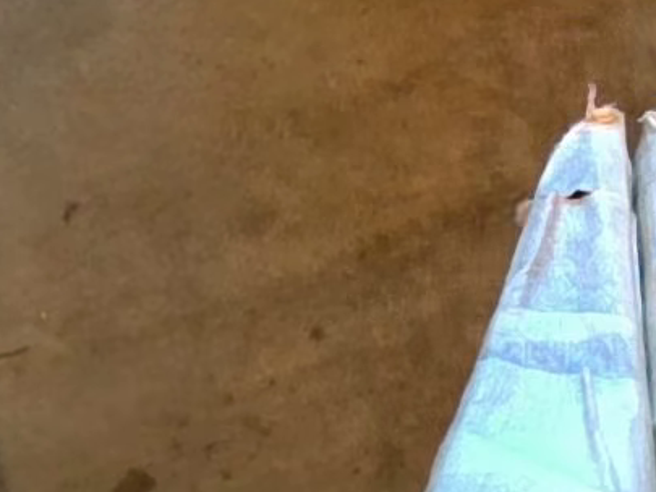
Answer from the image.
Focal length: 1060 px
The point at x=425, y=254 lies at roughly 26.1 inches from the camera.
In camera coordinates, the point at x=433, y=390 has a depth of 25.4 inches.
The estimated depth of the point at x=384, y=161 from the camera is 26.7 inches.
